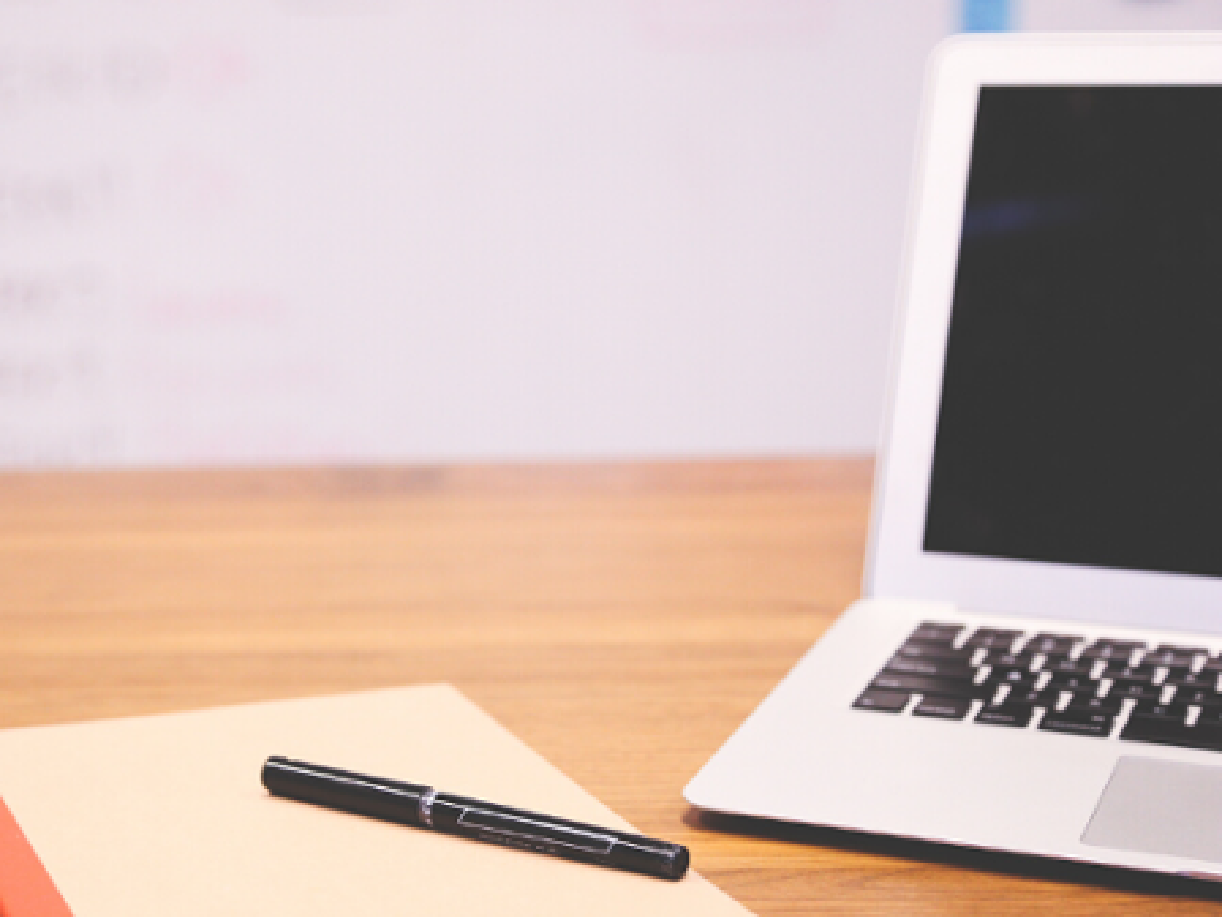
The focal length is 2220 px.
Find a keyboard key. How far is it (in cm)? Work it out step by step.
Location: (932, 687)
Opposite edges: (872, 681), (994, 692)
Size in the image = sqrt((994 - 872)^2 + (692 - 681)^2) = 122 px
Physical size ≈ 3.6 cm
Depth = focal length * physical size / size in the image = 2220 * 3.6 / 122 = 65.5 cm
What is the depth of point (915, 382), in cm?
74.0
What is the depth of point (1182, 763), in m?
0.590
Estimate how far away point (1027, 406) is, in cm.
72.5
